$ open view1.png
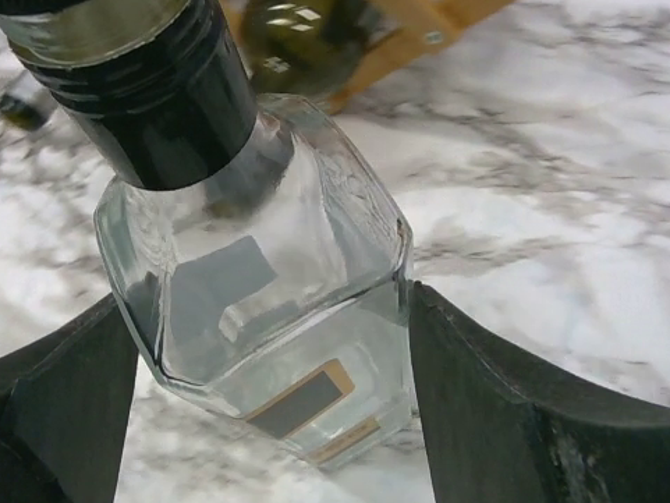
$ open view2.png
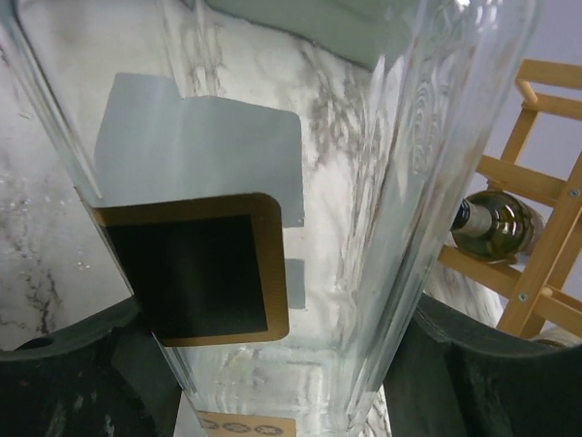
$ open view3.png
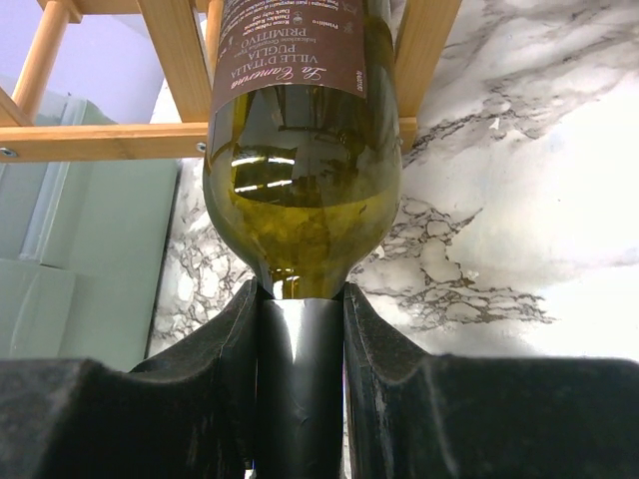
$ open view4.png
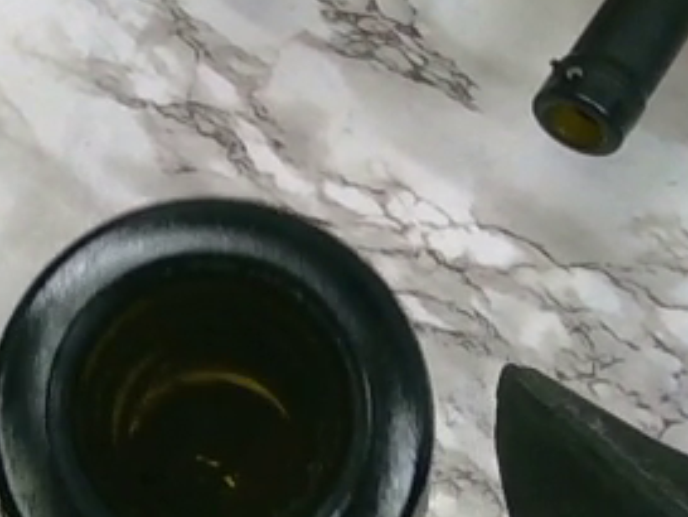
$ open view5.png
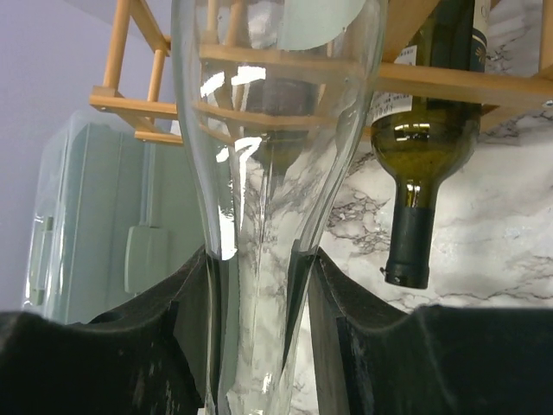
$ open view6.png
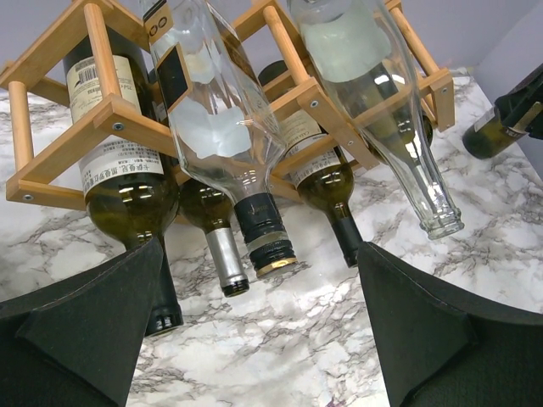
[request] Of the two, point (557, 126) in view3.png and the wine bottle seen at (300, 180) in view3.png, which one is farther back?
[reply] Point (557, 126) in view3.png
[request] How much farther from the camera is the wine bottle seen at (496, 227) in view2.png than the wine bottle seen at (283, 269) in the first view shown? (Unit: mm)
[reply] 240 millimetres
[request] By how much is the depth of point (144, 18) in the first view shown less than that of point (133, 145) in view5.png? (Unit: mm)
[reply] 431 millimetres
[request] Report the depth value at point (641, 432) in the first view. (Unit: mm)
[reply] 48 millimetres
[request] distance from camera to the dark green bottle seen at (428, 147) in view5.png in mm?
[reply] 225 millimetres
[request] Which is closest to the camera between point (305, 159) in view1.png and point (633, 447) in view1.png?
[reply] Point (633, 447) in view1.png
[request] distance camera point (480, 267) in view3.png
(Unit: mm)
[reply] 176 millimetres
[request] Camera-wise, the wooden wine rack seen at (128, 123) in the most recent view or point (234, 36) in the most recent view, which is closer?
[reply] The wooden wine rack seen at (128, 123) in the most recent view
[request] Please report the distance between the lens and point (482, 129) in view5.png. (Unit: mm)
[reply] 263 millimetres
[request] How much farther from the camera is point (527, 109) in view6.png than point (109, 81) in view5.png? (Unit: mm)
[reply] 203 millimetres
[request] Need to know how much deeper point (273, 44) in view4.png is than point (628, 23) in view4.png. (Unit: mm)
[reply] 83 millimetres
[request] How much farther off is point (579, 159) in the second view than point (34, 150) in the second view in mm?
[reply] 157 millimetres
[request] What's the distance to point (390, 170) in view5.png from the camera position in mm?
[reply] 251 millimetres
